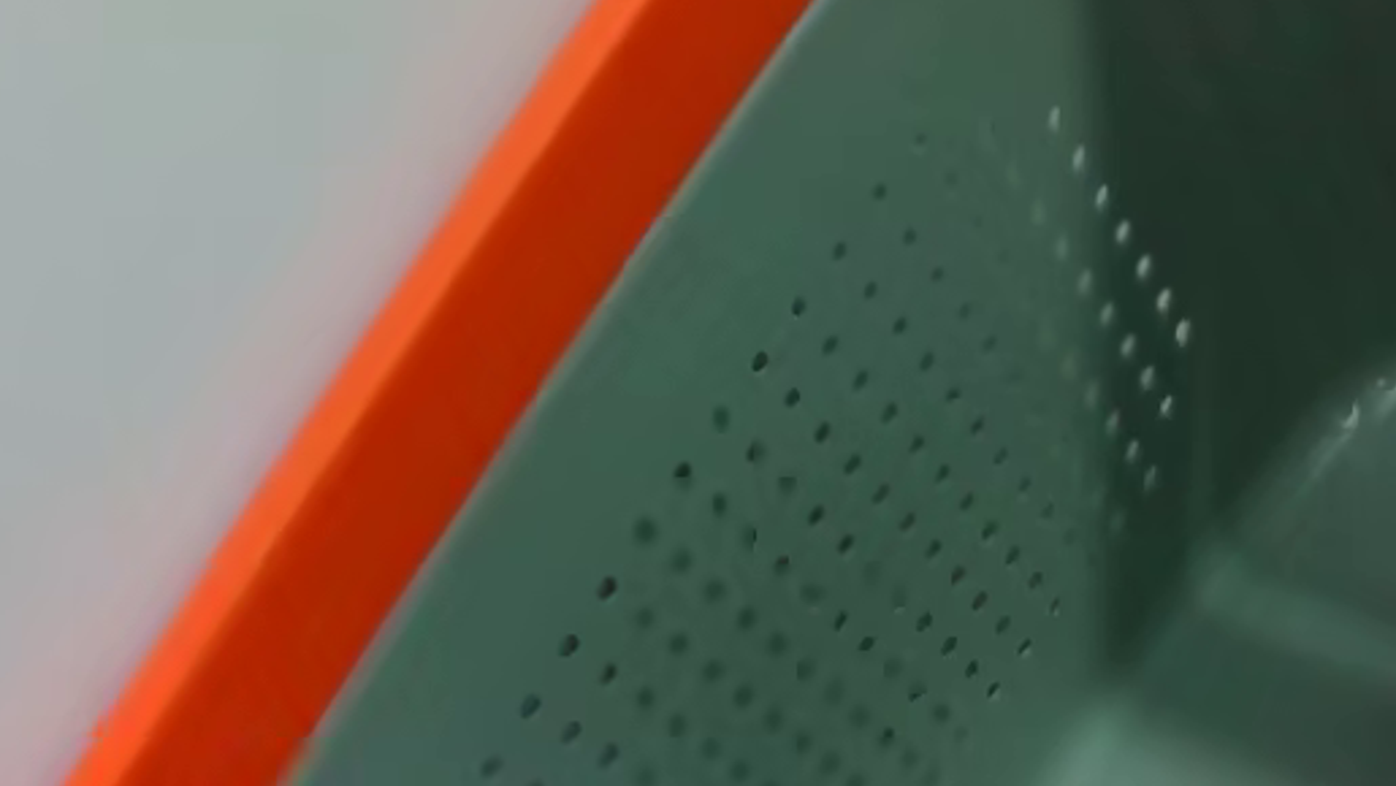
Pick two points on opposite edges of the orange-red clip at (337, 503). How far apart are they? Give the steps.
Real span ≈ 2.2 cm
Opposite edges: (278, 464), (420, 558)
Apparent span = √((420 − 278)² + (558 − 464)²) = 170 px
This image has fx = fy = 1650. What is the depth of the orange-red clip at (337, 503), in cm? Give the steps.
Distance from the camera = focal length × real span ÷ apparent span = 1650 × 2.2 ÷ 170 = 21.4 cm
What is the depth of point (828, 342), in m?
0.250
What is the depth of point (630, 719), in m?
0.252
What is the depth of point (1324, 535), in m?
0.326
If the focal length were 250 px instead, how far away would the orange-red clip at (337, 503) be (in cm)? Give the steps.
Distance from the camera = focal length × real span ÷ apparent span = 250 × 2.2 ÷ 170 = 3.2 cm
